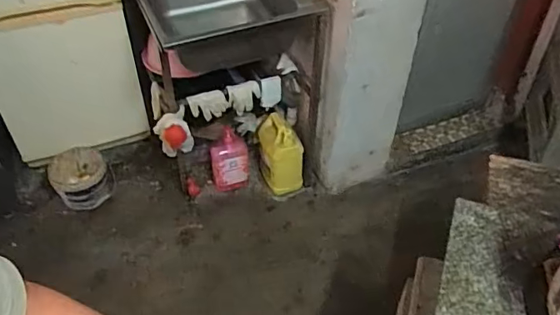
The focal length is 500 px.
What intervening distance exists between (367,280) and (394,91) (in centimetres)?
67.6

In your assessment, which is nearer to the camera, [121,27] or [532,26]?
[121,27]

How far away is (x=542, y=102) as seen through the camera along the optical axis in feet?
6.81

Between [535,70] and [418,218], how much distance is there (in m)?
0.83

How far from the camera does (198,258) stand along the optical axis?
1.86 m

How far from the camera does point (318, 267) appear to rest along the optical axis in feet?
5.95

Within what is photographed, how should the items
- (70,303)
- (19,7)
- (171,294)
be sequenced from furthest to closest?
1. (171,294)
2. (19,7)
3. (70,303)

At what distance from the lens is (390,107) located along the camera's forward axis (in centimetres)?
183.9

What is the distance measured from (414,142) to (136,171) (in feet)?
3.88

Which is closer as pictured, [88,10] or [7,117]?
[88,10]

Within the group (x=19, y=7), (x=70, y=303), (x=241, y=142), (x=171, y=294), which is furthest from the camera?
(x=241, y=142)

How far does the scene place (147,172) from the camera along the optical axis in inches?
82.73

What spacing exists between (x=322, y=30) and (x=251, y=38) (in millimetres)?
244

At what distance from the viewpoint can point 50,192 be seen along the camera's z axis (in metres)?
1.97

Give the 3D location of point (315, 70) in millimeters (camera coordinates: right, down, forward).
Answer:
(126, -309, 1772)

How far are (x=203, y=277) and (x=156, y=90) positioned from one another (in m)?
0.70

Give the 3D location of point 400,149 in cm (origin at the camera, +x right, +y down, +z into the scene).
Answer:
(50.6, -3.3, 209.8)

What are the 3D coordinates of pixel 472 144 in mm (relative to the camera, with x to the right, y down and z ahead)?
(854, -57, 2223)

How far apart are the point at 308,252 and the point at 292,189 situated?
261 mm

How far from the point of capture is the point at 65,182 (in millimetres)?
2002

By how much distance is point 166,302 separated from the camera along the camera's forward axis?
70.75 inches

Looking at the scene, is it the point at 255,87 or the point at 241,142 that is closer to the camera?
the point at 255,87

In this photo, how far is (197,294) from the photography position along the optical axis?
1799 millimetres
